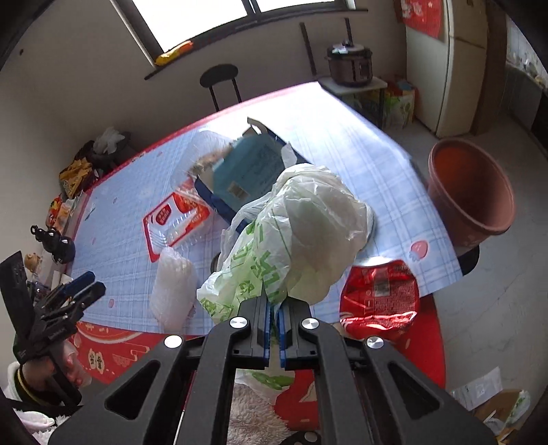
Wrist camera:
In terms of distance to the camera, which is greater: the surface at x=390, y=129 or the white-and-green plastic bag near x=295, y=236? Answer in JSON.
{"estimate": "surface at x=390, y=129"}
Which one is closer up, the surface at x=273, y=314 or the surface at x=224, y=353? Answer in JSON.
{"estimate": "surface at x=224, y=353"}
Depth reading at the surface at x=263, y=56, in centimetres? Answer in JSON.
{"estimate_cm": 103.2}
